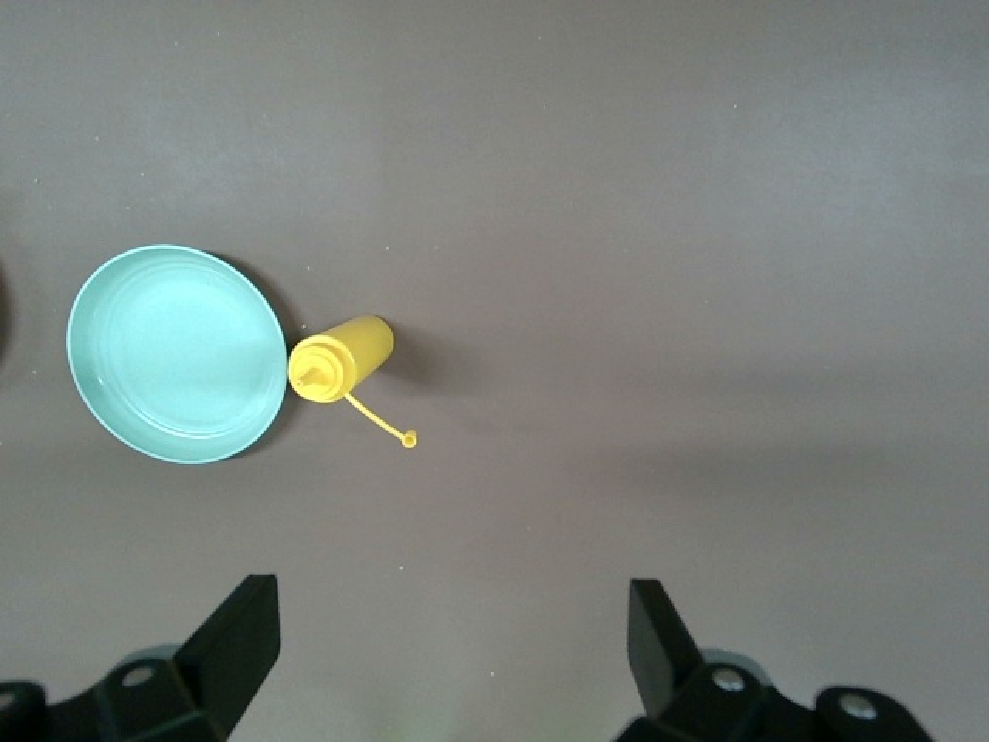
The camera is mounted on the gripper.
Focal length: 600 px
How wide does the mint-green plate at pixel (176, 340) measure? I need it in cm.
19.9 centimeters.

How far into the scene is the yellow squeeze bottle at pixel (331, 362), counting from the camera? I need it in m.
0.402 meters.

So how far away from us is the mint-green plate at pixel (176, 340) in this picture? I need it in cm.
54.7 centimeters.

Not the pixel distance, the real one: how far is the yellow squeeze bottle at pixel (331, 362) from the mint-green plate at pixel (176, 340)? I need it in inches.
9.3 inches.

